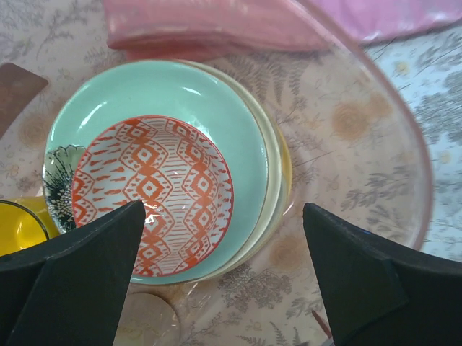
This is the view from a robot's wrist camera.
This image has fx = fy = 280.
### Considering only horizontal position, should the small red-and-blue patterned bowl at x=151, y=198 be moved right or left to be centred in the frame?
right

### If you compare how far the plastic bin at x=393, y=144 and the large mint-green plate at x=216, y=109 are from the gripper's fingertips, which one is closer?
the large mint-green plate

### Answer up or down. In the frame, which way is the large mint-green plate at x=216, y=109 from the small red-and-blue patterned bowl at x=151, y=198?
up

